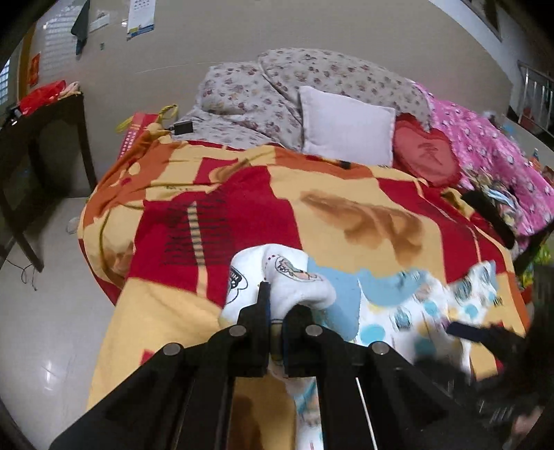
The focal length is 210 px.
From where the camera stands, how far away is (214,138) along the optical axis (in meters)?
0.598

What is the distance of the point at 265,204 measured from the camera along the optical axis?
26.6 cm

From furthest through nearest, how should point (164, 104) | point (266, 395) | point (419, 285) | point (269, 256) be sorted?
point (164, 104), point (419, 285), point (266, 395), point (269, 256)

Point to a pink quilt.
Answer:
(492,152)

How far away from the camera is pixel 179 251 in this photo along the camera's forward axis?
25.1 centimetres

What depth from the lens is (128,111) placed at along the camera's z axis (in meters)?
0.904

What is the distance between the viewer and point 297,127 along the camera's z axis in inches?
27.93

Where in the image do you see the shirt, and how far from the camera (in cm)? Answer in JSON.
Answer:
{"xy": [298, 277], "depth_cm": 10.6}

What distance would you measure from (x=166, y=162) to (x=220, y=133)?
27.4 centimetres

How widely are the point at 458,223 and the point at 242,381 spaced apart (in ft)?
1.506

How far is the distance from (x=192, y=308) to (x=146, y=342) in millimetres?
67

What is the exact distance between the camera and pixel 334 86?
0.679 m

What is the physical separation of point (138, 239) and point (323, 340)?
0.289 metres

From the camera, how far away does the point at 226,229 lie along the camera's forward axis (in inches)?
10.16

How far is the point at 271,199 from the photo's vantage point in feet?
0.887

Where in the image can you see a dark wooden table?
[86,141]

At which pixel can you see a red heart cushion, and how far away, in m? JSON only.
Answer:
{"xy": [426, 152], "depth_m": 0.689}

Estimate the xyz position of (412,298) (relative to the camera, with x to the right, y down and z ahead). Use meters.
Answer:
(0.183, 0.087, 0.231)

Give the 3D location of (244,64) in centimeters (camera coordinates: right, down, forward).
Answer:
(-12.6, -68.2, 65.6)

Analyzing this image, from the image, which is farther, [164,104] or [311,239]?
[164,104]

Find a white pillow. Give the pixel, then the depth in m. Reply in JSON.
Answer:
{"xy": [346, 125], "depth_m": 0.658}

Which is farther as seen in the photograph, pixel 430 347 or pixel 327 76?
pixel 327 76
